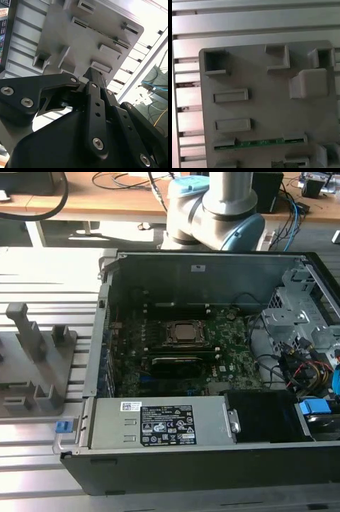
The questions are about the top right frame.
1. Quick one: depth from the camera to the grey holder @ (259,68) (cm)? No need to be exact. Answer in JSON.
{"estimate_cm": 37}
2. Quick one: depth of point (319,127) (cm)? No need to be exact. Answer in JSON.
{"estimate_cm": 36}
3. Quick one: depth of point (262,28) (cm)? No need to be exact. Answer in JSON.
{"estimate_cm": 37}
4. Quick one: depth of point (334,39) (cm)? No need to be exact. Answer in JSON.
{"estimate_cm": 37}
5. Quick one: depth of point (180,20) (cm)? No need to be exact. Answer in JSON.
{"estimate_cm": 38}
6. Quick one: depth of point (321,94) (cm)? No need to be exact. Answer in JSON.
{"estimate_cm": 23}
